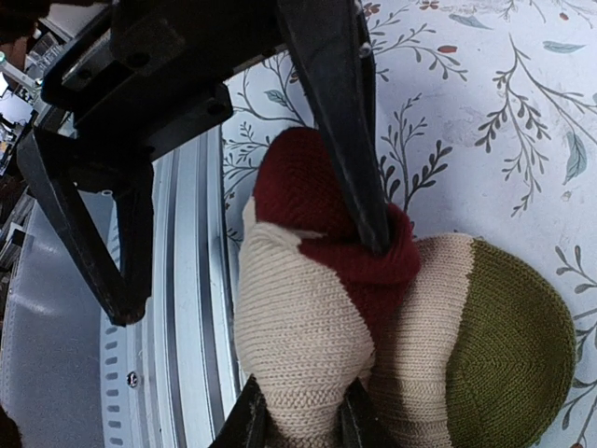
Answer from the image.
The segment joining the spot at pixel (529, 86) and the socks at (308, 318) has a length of 6 inches.
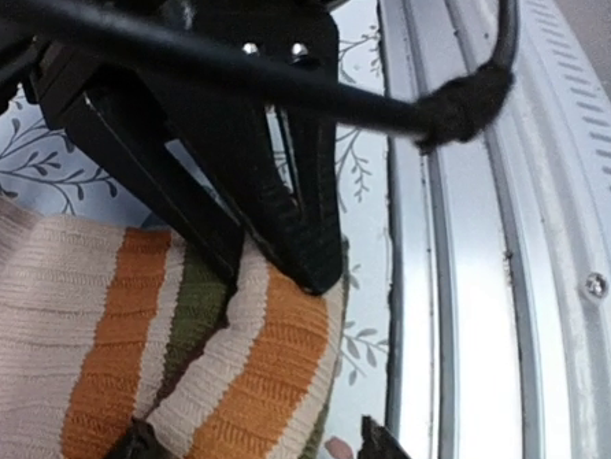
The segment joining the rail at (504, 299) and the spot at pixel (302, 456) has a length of 4 inches.
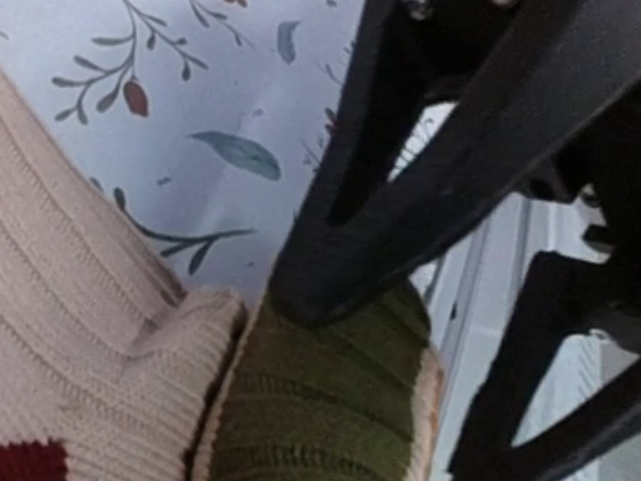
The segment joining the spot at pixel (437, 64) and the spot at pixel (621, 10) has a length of 2 inches.
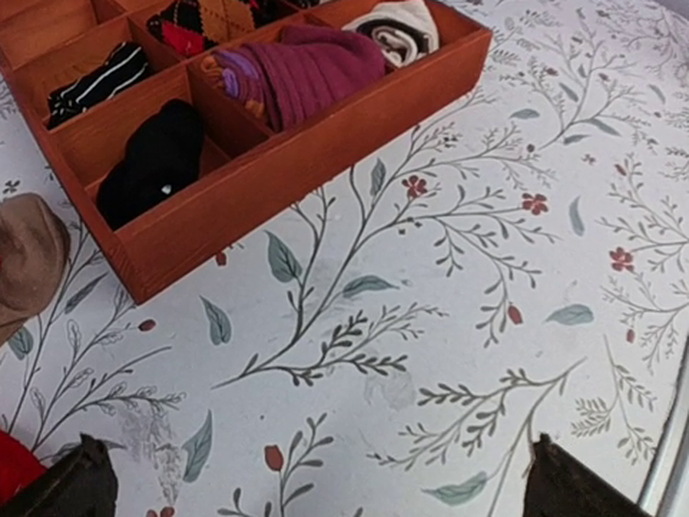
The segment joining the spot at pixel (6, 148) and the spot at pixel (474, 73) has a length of 13 inches.
